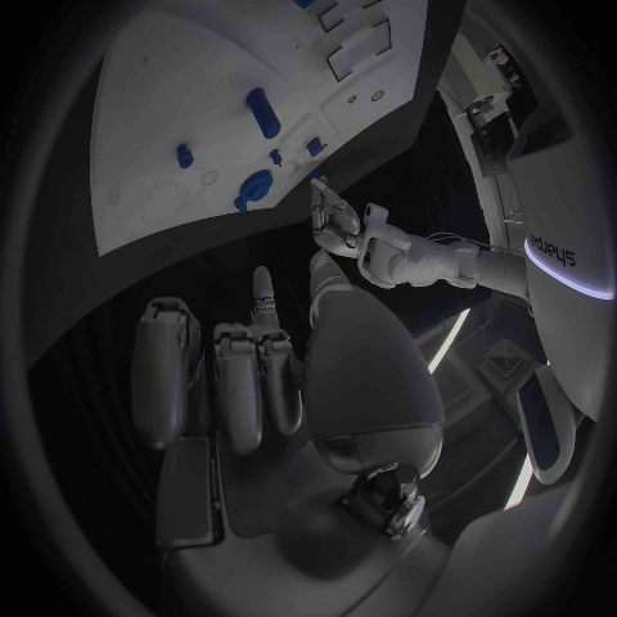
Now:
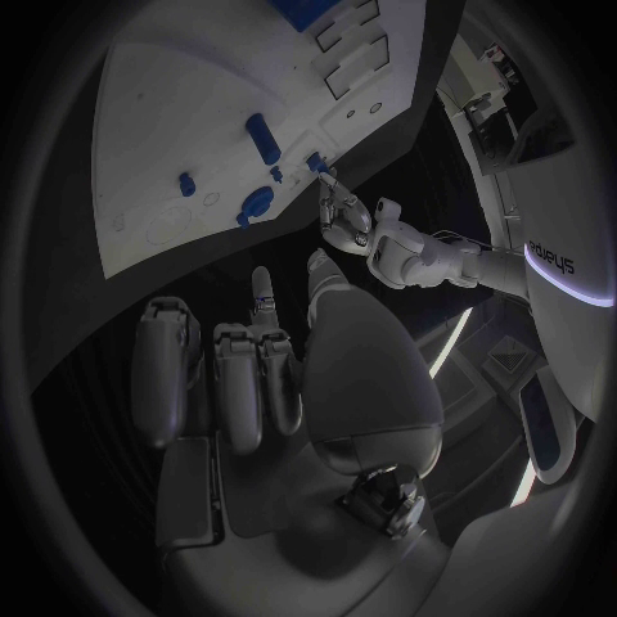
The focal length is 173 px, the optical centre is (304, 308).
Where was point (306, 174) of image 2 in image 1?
[306, 160]
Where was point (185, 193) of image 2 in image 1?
[182, 164]
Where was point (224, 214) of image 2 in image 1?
[222, 196]
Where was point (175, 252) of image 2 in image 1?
[171, 234]
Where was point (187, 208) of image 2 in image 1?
[184, 186]
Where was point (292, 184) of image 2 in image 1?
[292, 170]
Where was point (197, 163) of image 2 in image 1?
[196, 135]
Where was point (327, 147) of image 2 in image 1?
[328, 133]
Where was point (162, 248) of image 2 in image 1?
[158, 228]
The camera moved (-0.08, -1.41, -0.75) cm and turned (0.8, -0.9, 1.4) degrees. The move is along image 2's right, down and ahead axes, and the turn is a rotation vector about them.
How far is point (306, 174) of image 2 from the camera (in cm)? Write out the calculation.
Match in image 1: (306, 160)
Lens distortion: too large to triangulate
Estimated depth ≈ 30.6 cm
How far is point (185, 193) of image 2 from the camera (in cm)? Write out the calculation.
Match in image 1: (182, 164)
Lens distortion: too large to triangulate
Estimated depth ≈ 11.3 cm
